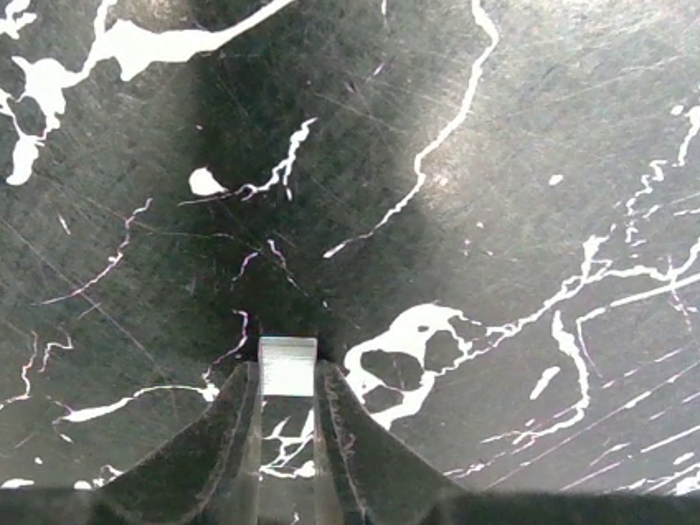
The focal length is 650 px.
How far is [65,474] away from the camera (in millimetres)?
170

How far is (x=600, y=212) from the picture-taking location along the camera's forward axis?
12.7cm

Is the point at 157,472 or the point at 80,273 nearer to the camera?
the point at 157,472

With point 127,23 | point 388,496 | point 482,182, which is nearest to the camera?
point 388,496

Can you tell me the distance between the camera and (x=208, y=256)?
128mm

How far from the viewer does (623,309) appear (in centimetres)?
14.2

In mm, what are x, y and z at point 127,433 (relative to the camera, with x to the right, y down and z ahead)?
(-57, 44, 160)

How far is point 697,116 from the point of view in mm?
116

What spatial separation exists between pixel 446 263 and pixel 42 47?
3.27 inches

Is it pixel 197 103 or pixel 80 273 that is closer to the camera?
pixel 197 103

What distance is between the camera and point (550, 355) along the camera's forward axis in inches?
5.87

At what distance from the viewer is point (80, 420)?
15.7 cm

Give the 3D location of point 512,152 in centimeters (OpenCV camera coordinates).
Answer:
(2.8, -1.9, 11.8)

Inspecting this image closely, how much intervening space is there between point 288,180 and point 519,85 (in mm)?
42

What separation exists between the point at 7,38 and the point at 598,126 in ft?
0.33

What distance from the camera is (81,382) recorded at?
0.15 meters

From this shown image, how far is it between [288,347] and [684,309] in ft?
0.28

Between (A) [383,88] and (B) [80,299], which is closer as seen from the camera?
(A) [383,88]

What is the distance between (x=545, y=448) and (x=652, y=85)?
97mm

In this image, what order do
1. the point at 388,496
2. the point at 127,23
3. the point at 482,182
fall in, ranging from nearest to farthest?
the point at 388,496
the point at 127,23
the point at 482,182

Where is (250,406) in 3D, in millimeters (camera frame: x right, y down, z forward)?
(-18, 26, 113)

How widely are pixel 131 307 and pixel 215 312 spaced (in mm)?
18

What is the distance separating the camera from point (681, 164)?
0.397 ft
